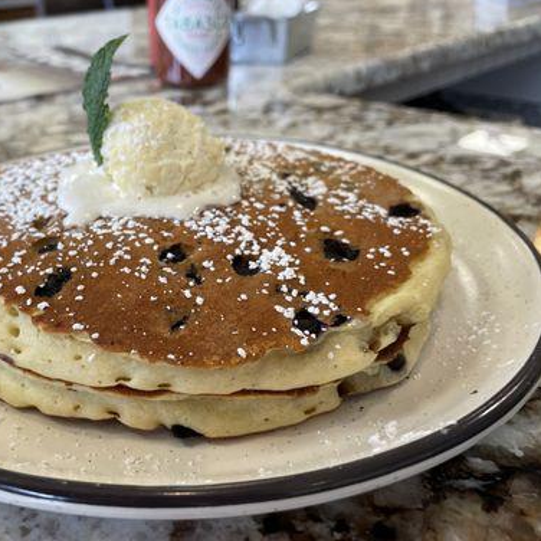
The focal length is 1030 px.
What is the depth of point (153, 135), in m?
0.392
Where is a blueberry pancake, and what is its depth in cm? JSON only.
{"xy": [189, 295], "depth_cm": 33.8}
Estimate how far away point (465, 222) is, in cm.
41.2
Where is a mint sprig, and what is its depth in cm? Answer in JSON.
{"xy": [98, 95], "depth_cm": 39.4}
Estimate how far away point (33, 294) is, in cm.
34.2
